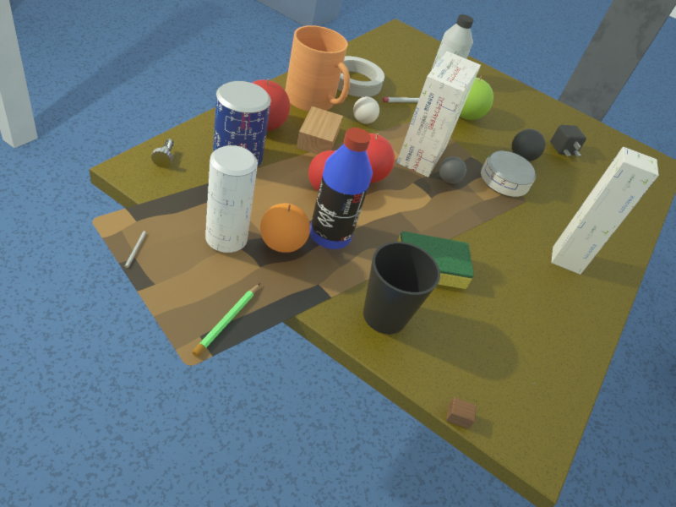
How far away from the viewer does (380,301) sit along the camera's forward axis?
2.092 ft

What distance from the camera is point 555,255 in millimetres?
830

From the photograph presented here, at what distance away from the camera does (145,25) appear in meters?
2.58

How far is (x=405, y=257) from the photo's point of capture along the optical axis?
0.67 m

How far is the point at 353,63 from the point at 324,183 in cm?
48.4

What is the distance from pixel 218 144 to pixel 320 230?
0.660 feet

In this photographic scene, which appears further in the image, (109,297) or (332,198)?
(109,297)

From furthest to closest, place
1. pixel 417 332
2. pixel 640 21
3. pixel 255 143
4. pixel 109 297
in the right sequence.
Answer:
pixel 640 21 > pixel 109 297 > pixel 255 143 > pixel 417 332

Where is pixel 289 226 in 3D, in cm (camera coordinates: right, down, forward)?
(-6.0, -3.3, 69.7)

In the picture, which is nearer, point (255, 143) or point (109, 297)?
point (255, 143)

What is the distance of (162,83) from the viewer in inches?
90.27

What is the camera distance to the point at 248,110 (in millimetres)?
752

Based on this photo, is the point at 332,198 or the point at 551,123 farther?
the point at 551,123

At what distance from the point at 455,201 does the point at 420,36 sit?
56.6 cm

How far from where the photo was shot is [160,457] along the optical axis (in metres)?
1.28

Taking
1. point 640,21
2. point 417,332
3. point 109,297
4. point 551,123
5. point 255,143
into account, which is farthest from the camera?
point 640,21

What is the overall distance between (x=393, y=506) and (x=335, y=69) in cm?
98.3

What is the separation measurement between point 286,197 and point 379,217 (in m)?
0.14

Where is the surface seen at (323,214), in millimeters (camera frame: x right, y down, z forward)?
(-19, -51, 726)

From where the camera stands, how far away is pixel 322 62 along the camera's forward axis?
914mm

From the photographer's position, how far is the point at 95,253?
5.371 feet

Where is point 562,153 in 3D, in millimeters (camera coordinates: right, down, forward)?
(418, -186, 1051)

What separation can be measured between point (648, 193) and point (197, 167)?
2.616 feet
